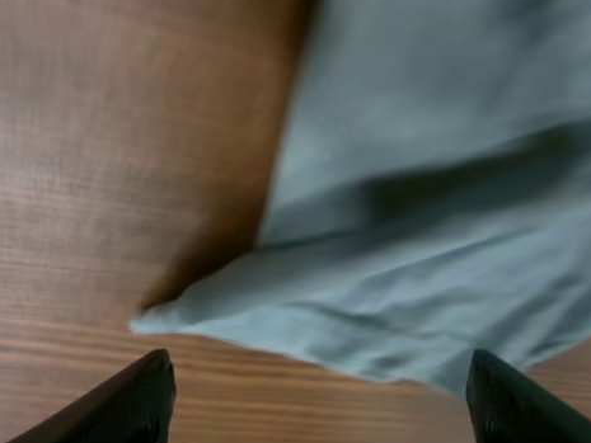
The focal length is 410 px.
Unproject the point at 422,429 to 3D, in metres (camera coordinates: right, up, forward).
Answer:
(0.068, -0.112, 0.215)

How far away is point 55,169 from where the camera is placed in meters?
0.10

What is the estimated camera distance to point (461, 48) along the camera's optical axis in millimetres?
95

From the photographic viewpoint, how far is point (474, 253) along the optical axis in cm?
13.4

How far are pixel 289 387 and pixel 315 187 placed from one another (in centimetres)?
9.7

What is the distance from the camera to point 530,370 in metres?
0.19

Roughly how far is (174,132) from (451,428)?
0.21m

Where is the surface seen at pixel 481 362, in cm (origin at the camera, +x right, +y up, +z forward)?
(4.0, -3.1, 8.6)

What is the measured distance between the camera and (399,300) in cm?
14.4

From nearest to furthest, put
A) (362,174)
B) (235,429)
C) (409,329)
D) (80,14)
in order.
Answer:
(80,14) → (362,174) → (409,329) → (235,429)

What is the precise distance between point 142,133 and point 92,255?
0.04 metres

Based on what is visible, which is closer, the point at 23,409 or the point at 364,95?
the point at 364,95

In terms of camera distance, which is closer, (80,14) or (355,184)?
(80,14)

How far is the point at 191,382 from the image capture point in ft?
0.52

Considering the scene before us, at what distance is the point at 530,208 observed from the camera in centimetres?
12.3

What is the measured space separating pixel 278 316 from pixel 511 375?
0.08m

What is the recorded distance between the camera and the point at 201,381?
0.16 metres

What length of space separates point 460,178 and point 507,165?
15mm

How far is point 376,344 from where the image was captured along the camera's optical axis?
15.8 cm

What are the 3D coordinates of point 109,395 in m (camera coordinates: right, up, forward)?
(-0.032, -0.030, 0.072)

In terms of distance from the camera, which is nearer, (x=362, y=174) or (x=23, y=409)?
(x=362, y=174)

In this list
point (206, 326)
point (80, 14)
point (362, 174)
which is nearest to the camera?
point (80, 14)

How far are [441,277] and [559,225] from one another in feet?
0.14
